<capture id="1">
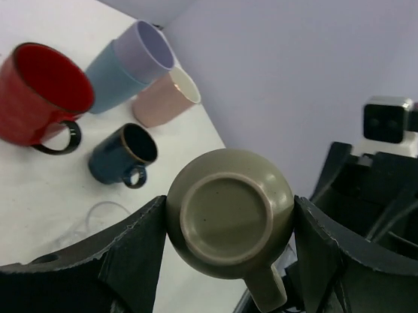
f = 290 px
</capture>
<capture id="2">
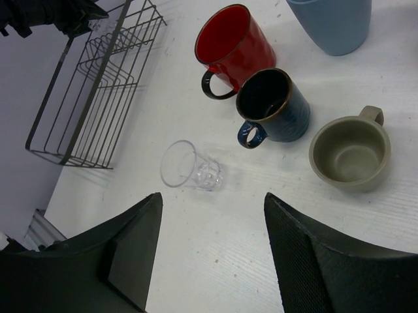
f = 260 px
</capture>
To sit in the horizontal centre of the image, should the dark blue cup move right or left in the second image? left
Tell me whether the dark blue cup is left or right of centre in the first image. left
